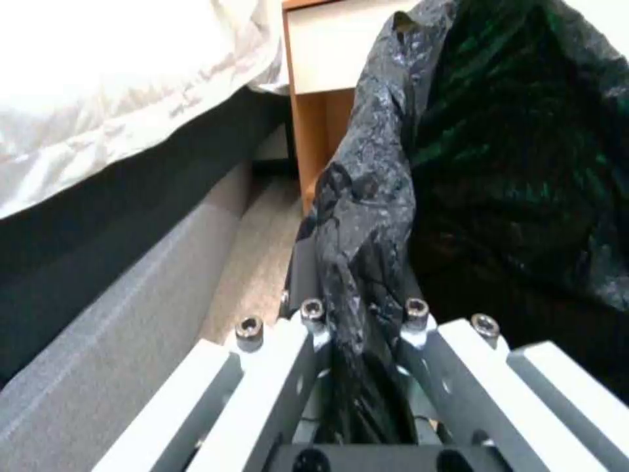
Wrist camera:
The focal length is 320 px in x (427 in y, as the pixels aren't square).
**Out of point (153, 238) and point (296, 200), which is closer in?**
point (153, 238)

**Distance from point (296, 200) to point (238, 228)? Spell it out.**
twenty-one centimetres

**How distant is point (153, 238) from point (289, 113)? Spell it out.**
seventy centimetres

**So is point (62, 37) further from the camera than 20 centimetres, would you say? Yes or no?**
yes

